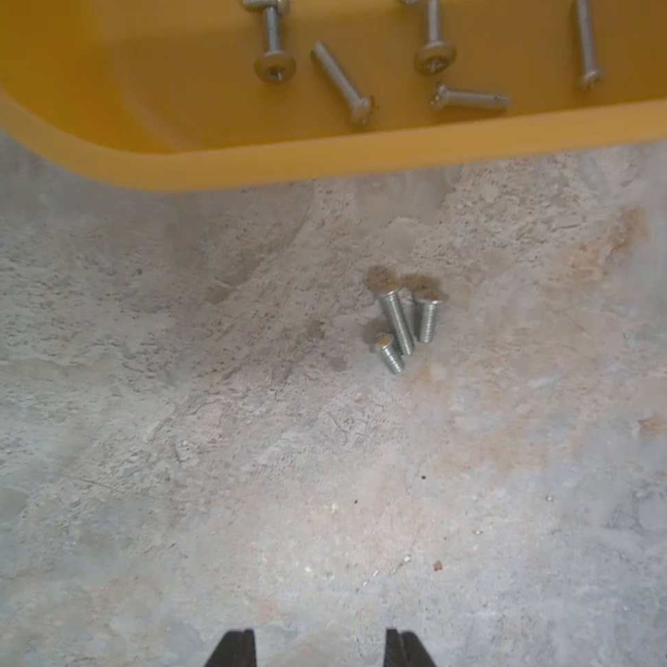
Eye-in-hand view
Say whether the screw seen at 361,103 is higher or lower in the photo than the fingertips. In the photo, the screw seen at 361,103 appears higher than the fingertips.
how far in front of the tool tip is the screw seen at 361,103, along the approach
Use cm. 8.9cm from the fingertips.
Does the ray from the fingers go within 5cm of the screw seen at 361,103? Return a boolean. false
